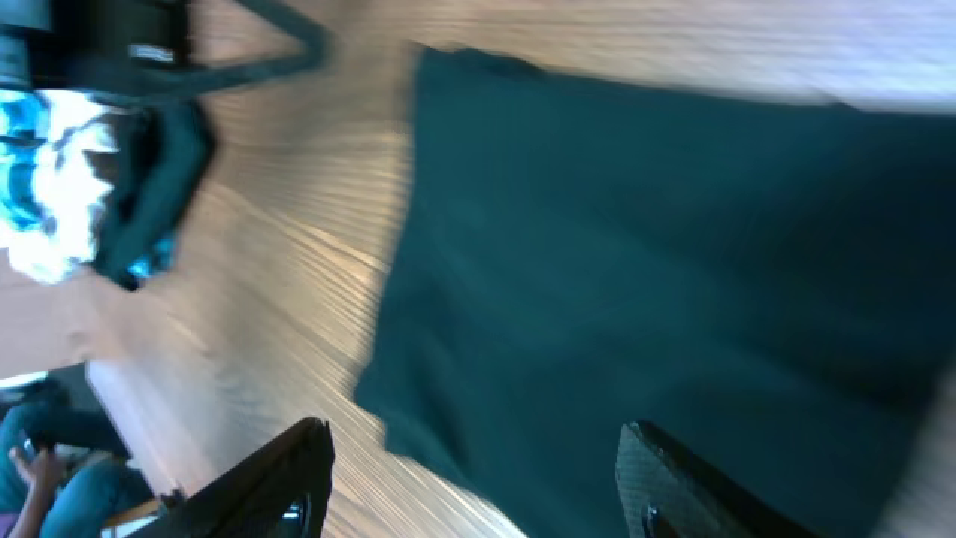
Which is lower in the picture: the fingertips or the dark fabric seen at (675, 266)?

The fingertips

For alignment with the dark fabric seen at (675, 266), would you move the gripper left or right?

Right

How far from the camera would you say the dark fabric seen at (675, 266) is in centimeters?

18.4 cm

